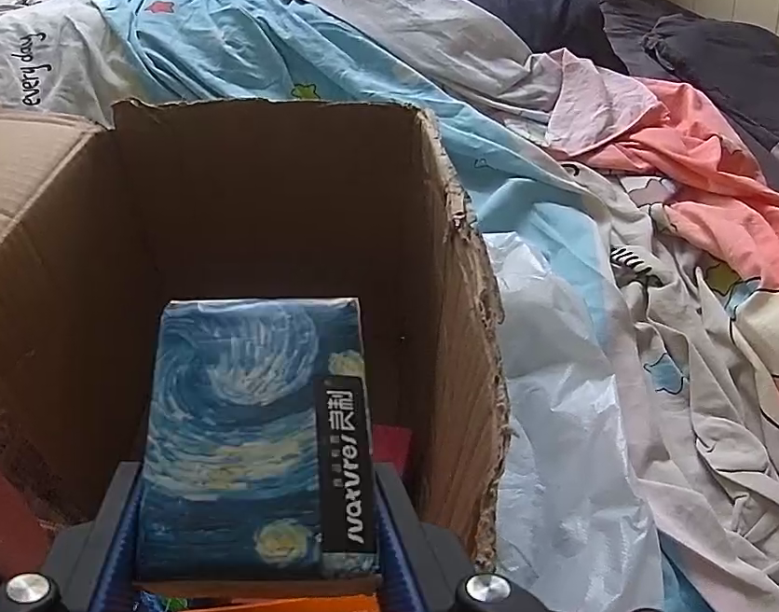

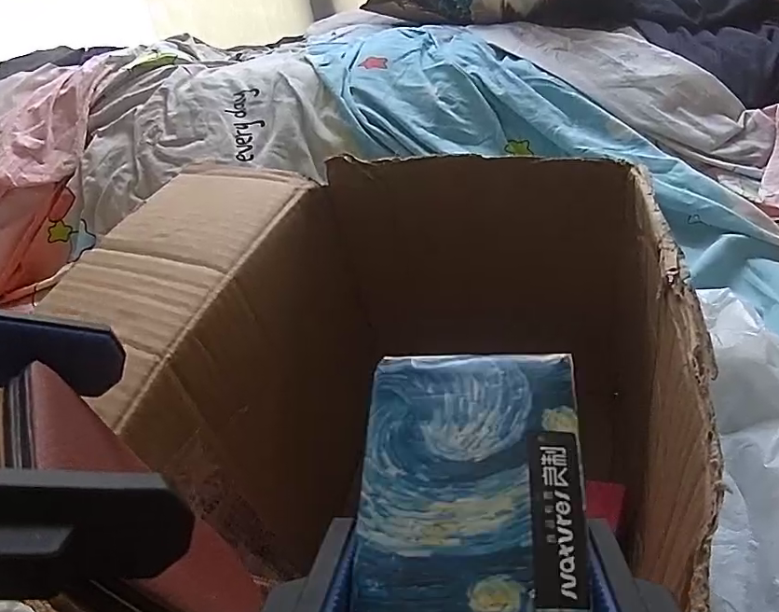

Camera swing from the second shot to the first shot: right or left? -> right
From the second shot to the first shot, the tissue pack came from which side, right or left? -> right
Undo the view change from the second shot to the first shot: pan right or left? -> left
